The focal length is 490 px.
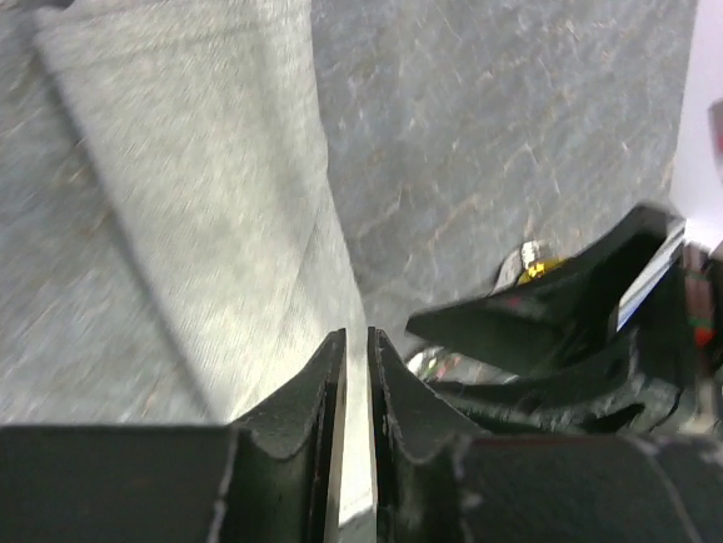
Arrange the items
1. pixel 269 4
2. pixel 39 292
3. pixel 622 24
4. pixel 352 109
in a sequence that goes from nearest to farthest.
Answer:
pixel 39 292
pixel 269 4
pixel 352 109
pixel 622 24

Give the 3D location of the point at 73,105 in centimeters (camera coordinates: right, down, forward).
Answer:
(-9.7, -5.6, 16.3)

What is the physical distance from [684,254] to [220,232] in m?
0.180

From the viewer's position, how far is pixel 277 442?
70 mm

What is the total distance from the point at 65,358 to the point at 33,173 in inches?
2.79

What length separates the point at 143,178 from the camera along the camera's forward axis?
18.4cm

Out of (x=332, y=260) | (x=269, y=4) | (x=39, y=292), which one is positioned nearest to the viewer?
(x=39, y=292)

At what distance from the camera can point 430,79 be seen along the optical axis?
0.848 feet

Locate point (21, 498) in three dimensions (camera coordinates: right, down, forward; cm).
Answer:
(-2.2, 1.5, 3.1)

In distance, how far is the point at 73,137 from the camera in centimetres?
16.6

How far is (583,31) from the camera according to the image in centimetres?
33.0

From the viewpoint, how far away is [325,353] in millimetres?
123

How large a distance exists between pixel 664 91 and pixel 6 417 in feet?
1.706

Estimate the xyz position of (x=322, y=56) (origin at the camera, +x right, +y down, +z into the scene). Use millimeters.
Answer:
(-17, -94, 215)

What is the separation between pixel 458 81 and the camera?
0.890 ft

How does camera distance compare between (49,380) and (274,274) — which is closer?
(49,380)

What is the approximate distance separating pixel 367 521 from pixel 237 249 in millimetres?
237

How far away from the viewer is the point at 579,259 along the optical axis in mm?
197

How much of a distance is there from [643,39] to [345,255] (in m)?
0.312

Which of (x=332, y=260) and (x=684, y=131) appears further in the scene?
(x=684, y=131)

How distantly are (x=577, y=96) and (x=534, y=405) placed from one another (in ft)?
0.884

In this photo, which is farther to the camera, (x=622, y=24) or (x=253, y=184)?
(x=622, y=24)

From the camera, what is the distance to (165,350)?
211mm
